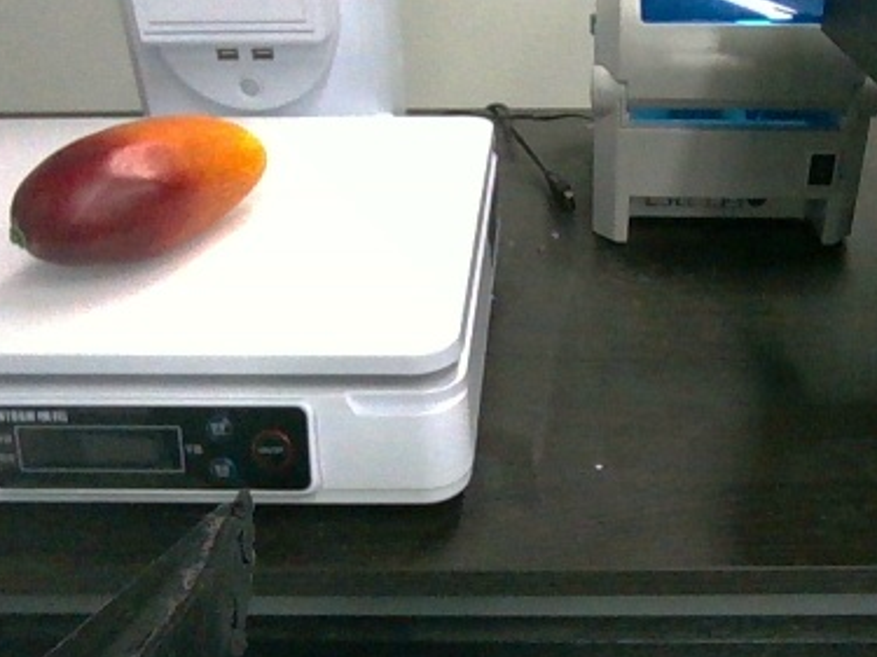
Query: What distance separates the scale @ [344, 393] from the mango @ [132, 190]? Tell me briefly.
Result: I'd say 132 millimeters.
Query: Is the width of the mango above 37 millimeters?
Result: Yes.
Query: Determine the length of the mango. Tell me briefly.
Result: Somewhere around 119 millimeters.
